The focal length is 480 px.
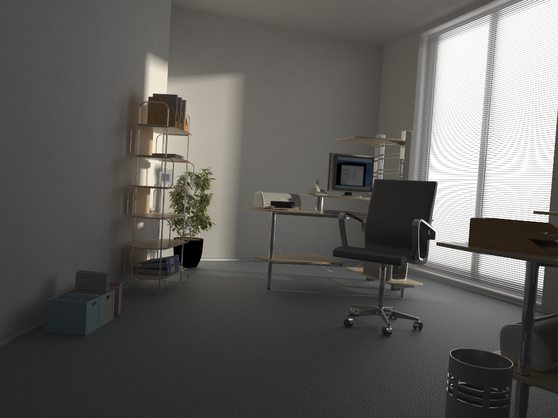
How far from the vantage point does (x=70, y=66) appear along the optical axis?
3103 mm

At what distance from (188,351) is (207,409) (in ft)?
2.28

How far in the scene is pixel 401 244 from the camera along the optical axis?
355cm

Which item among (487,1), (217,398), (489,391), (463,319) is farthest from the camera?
(487,1)

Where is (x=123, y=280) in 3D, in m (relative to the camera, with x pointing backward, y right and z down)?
(-4.14, -1.33, 0.61)

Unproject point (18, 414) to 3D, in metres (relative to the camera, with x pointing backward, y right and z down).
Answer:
(-1.84, -0.99, 0.78)

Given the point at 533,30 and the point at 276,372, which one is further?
the point at 533,30

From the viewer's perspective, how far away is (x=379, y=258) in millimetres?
3114

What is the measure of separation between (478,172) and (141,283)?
3.53 meters

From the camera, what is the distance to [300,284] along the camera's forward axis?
4.75m

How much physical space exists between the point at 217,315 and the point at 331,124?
3.74 meters

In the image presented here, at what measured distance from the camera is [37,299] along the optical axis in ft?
9.54

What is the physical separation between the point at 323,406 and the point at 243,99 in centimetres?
456

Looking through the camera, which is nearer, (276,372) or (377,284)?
(276,372)

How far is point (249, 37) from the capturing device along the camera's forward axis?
5.99 m

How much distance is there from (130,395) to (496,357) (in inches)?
58.2

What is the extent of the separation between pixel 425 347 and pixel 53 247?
94.5 inches

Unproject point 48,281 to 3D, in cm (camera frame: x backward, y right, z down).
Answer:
(-301, -144, 45)

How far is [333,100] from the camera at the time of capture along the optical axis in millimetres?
6441

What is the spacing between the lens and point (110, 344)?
2690 millimetres

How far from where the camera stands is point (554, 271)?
13.3ft

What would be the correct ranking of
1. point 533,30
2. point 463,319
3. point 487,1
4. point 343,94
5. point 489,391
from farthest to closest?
point 343,94 > point 487,1 > point 533,30 > point 463,319 > point 489,391

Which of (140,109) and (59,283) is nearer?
(59,283)
